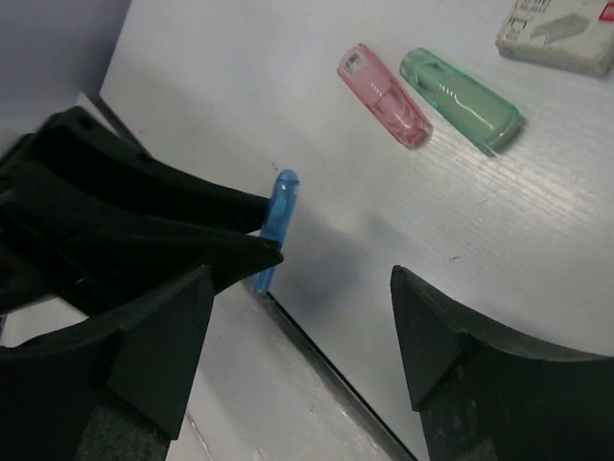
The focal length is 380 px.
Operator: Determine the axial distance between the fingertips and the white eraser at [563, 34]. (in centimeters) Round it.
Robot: 11 centimetres along the approach axis.
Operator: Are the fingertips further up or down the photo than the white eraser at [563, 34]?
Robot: In the photo, the fingertips appear further down.
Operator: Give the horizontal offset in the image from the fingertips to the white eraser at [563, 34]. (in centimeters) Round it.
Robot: 12 centimetres to the right or so.
